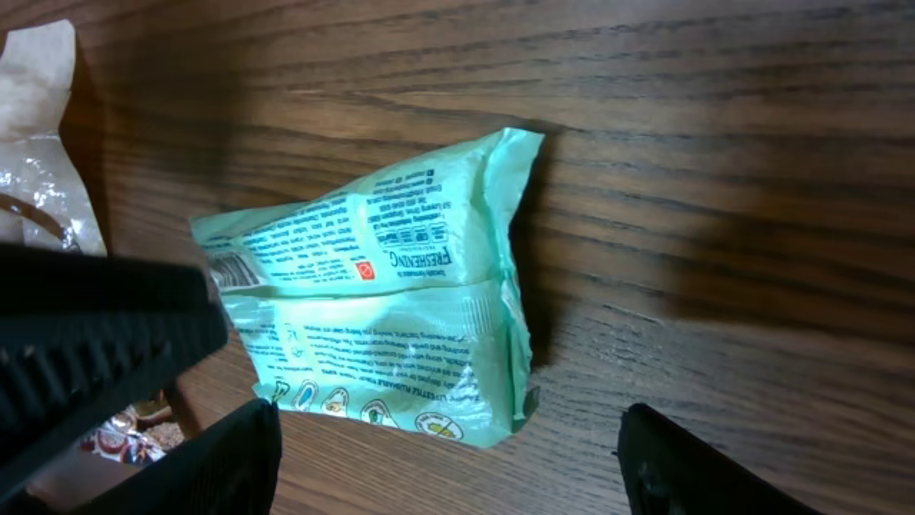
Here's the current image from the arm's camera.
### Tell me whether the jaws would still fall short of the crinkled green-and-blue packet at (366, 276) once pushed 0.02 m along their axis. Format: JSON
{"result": true}

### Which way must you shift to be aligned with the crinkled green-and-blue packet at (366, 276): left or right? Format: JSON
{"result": "left"}

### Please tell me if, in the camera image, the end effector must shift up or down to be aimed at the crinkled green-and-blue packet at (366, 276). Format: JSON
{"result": "up"}

